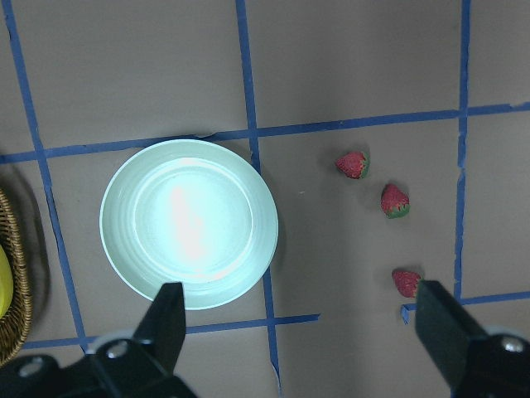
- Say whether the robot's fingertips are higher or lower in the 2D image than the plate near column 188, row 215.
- Lower.
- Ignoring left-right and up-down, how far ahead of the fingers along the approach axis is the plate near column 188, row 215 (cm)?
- About 28.6 cm.
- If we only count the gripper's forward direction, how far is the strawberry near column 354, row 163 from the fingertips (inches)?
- About 10.8 in.
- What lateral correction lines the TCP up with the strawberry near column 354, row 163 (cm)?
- Right: 7.2 cm.
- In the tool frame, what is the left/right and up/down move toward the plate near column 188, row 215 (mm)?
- Left: 115 mm / down: 43 mm.
